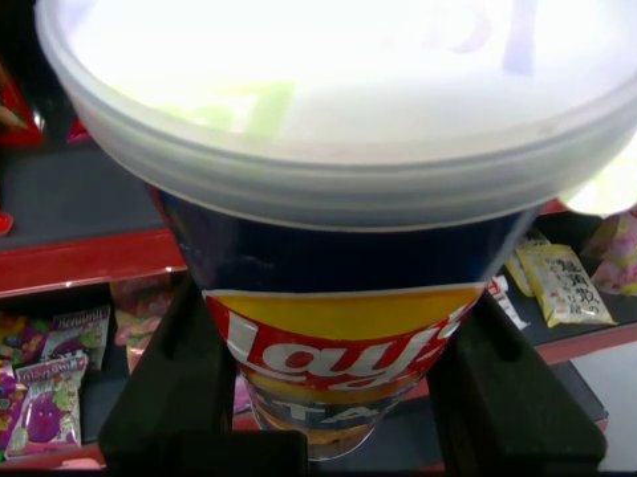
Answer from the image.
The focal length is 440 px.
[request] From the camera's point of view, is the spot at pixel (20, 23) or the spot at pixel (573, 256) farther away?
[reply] The spot at pixel (573, 256)
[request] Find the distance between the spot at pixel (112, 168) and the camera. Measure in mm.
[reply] Roughly 412 millimeters
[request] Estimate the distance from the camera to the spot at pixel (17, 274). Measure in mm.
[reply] Roughly 331 millimeters
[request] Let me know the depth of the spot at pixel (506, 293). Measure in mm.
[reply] Roughly 853 millimeters
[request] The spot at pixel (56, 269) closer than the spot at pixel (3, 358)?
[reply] Yes
